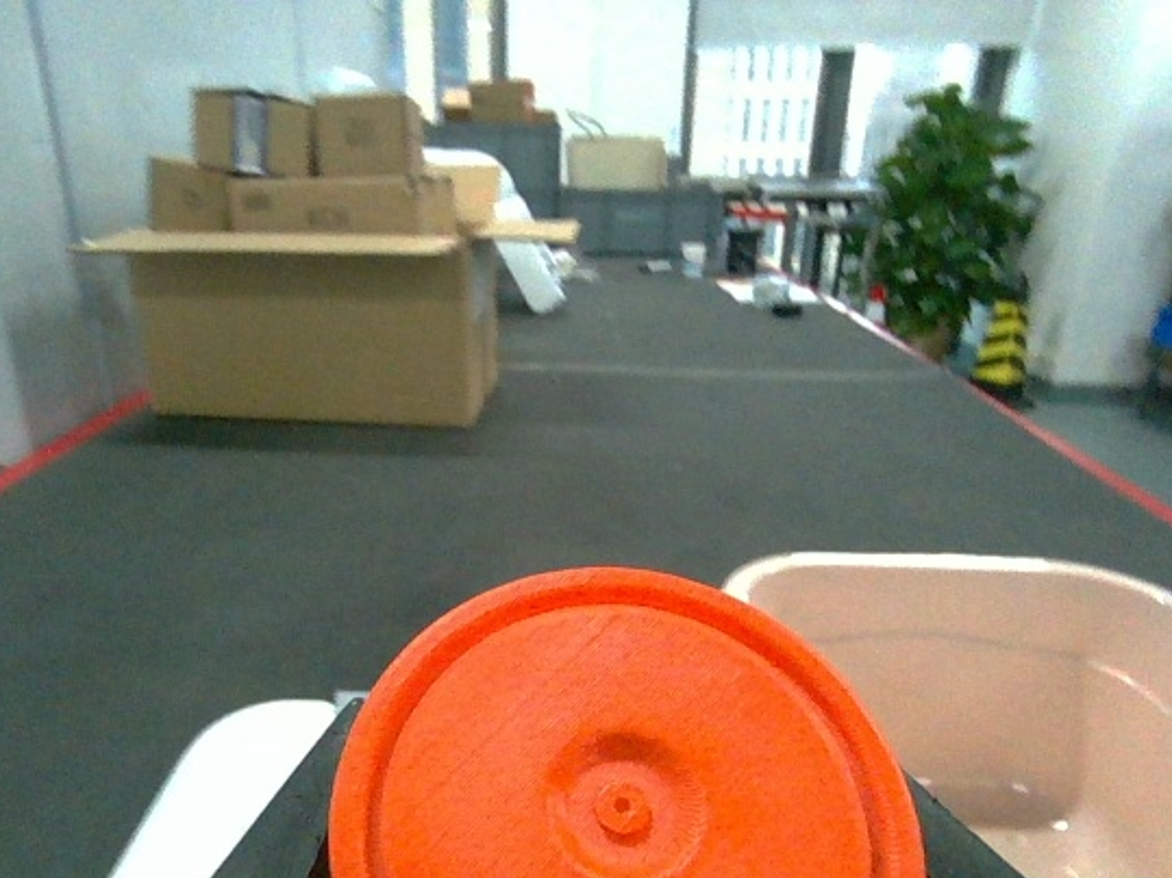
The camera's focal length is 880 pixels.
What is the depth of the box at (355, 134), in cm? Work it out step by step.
Physical size ≈ 13.3 cm
Edges: (316, 134), (422, 134)
Apparent size = 422 − 316 = 106 px
Depth = focal length × physical size ÷ apparent size = 880 × 13.3 ÷ 106 = 110.4 cm
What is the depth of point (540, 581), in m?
0.075
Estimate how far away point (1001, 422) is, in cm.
118.6
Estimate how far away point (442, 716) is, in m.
0.069
